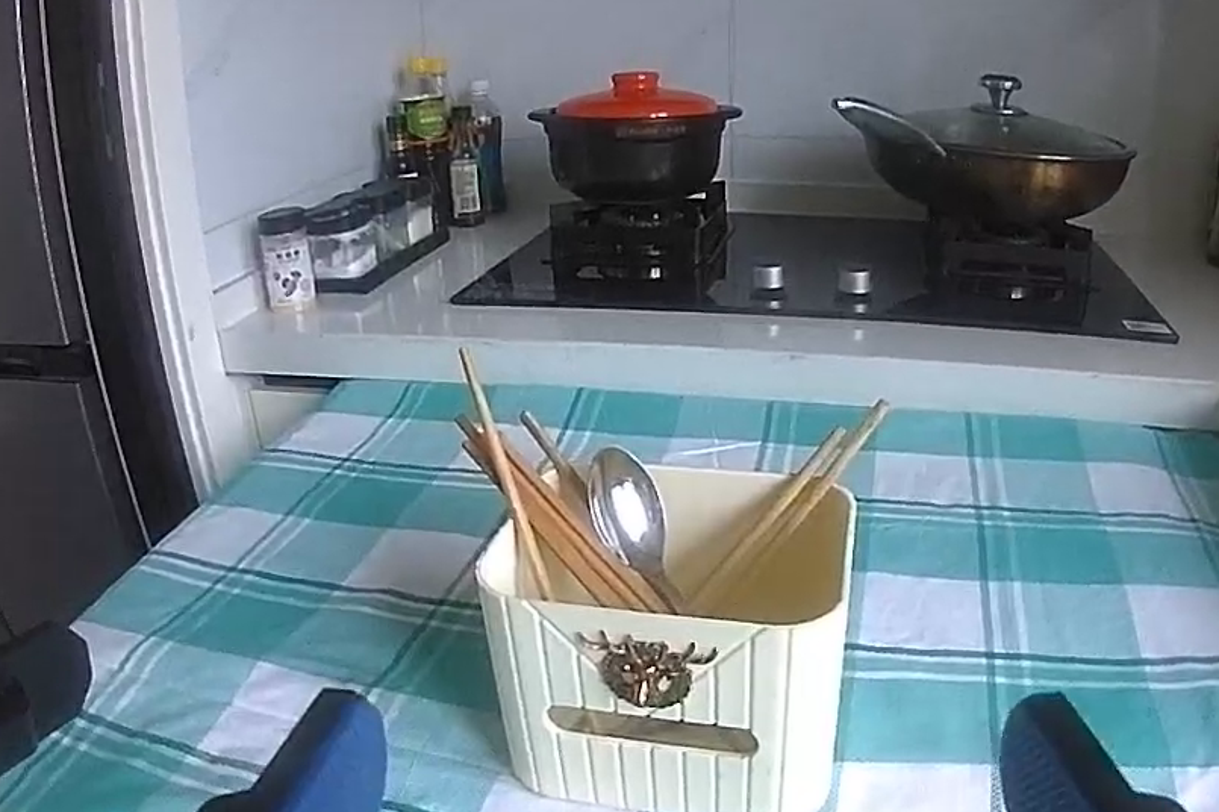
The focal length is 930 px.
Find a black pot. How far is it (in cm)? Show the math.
Location: (598, 155)
Edge pixels: (549, 156), (722, 153)
Apparent span = sqrt((722 - 549)**2 + (156 - 153)**2) = 173 px
Actual span ~ 20.2 cm
Distance = focal length * actual span / apparent span = 930 * 20.2 / 173 = 108.6 cm
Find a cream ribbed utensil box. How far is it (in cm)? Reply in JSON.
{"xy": [624, 708], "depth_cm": 39.8}
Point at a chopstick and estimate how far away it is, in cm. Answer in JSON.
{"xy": [733, 565], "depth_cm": 46.8}
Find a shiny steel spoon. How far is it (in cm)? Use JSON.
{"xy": [624, 503], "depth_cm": 46.7}
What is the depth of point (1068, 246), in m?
0.960
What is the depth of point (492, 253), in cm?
115.2
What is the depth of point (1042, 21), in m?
1.147
